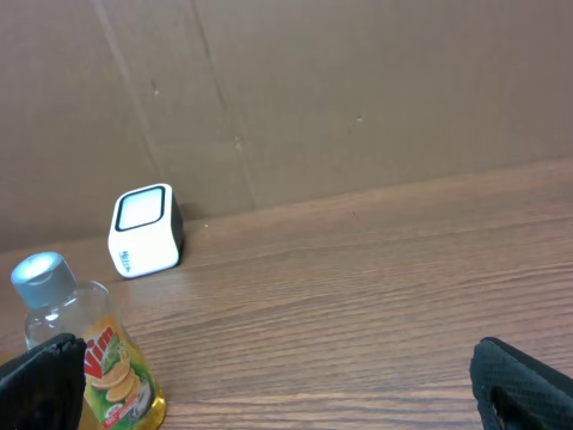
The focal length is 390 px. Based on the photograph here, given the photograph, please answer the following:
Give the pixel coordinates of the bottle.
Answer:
(93, 348)

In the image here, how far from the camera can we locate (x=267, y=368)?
1.103ft

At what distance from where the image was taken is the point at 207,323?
1.353ft

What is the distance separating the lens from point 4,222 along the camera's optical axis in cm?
75.0

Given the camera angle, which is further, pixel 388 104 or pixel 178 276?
pixel 388 104

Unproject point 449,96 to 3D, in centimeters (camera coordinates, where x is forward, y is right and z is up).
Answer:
(54.0, 22.9, 16.7)

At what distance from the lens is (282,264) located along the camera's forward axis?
0.482 metres

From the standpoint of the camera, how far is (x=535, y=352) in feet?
0.940

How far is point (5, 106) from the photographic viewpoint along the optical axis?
638 mm

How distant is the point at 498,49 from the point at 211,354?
1.692 feet

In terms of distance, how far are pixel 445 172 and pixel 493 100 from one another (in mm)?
118

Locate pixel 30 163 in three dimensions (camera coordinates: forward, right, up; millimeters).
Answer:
(681, -454, 92)

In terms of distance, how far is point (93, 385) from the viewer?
0.875ft

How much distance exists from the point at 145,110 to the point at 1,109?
25.5 cm

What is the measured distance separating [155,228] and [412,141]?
389mm

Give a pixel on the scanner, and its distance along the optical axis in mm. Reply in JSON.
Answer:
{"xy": [143, 231], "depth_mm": 521}

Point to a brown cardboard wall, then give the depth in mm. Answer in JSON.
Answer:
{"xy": [386, 84], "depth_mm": 544}

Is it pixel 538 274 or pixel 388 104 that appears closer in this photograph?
pixel 538 274

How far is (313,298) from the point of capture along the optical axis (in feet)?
1.341

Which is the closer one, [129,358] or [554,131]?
[129,358]
